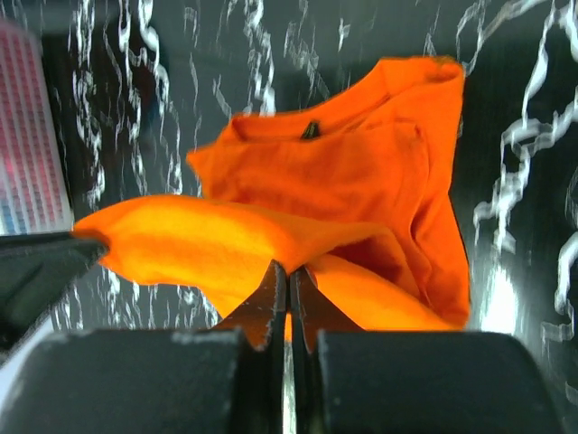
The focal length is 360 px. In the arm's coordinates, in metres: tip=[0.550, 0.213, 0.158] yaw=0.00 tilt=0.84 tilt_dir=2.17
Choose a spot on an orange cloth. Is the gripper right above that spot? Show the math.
Orange cloth: pixel (349, 202)
Where the gripper would land: (383, 216)
Gap right in the picture ≈ -0.025 m
Gap up in the picture ≈ 0.008 m
Picture right, in the arm's axes = (cos(yaw), sin(yaw)) = (cos(0.00), sin(0.00)) = (1.000, 0.000)
Picture up, in the arm's axes = (-sin(yaw), cos(yaw)) = (0.000, 1.000)
Move = gap right × picture right + gap up × picture up = -0.025 × (1.000, 0.000) + 0.008 × (0.000, 1.000) = (-0.025, 0.008) m
Target = tip + move = (0.550, 0.213) + (-0.025, 0.008) = (0.525, 0.221) m
Length of the move = √((-0.025)² + 0.008²) = 0.026 m
Lined up (within 0.02 m)? 0.026 ≥ 0.02, so no
